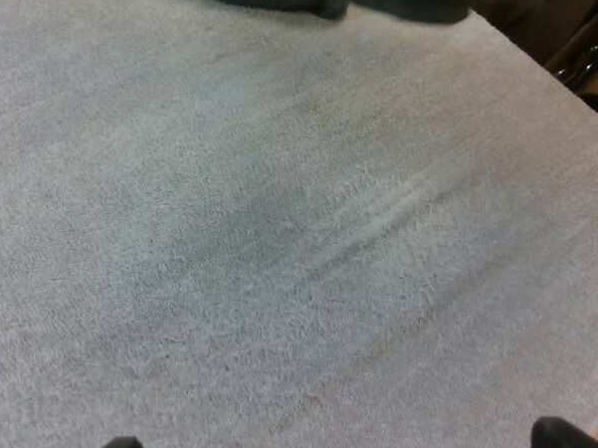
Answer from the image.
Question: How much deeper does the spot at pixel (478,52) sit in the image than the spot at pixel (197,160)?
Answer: 147 mm

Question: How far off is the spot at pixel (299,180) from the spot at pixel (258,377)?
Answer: 153 mm

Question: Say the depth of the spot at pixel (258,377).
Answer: 362 mm

